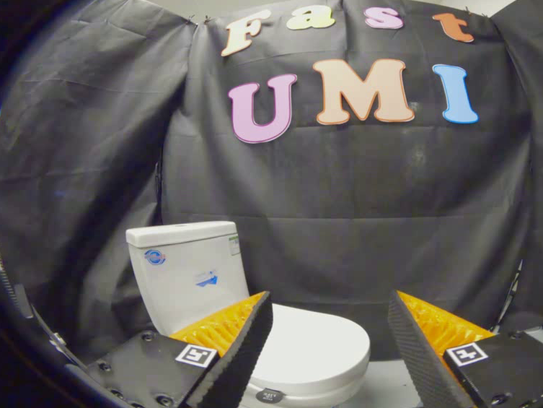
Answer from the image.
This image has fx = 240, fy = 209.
Which is nearest the camera out of the point at x=460, y=209 and the point at x=240, y=68?
The point at x=460, y=209
How far away from the viewer does the tank at pixel x=187, y=274 sit?
58.7 cm
Tell me how far it is between the point at x=355, y=318 and the tank at pixel x=187, y=274.
61.8 cm
